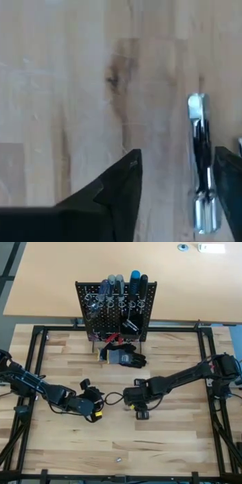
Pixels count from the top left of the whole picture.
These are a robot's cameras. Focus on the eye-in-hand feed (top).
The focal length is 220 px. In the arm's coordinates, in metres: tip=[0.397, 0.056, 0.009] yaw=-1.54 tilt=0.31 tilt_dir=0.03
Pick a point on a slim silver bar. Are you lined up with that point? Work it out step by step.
Slim silver bar: at (199, 157)
Going straight down, the gripper lands at: (173, 155)
Offset right in the image ~ 0.015 m
Offset up in the image ~ 0.000 m
Image right, in the arm's axes = (cos(yaw), sin(yaw)) = (cos(-1.54), sin(-1.54)) = (0.031, -1.000)
Image up, in the arm's axes = (-sin(yaw), cos(yaw)) = (1.000, 0.031)
Move = offset right * image right + offset up * image up = 0.015 * (0.031, -1.000) + 0.000 * (1.000, 0.031) = (0.000, -0.015) m
Target = tip + move = (0.397, 0.056) + (0.000, -0.015) = (0.397, 0.041) m
Length of the move = sqrt(0.000**2 + (-0.015)**2) = 0.015 m
Lined up (within 0.02 m)? 0.015 < 0.02, so yes
